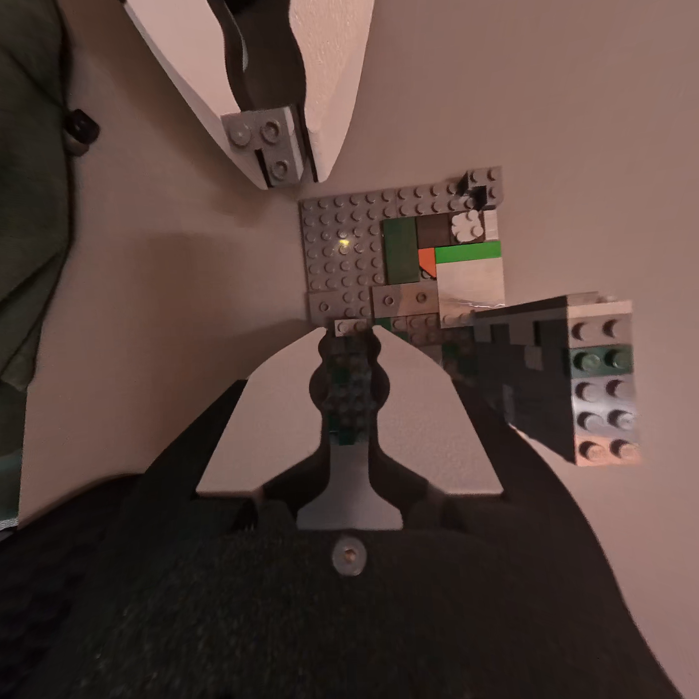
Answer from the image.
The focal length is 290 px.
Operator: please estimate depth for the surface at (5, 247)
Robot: 136 millimetres.
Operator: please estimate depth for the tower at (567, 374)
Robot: 82 millimetres.
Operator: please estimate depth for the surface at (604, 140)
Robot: 144 millimetres.
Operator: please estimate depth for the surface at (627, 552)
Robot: 154 millimetres.
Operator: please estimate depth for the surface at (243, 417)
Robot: 81 millimetres.
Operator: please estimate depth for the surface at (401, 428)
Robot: 78 millimetres.
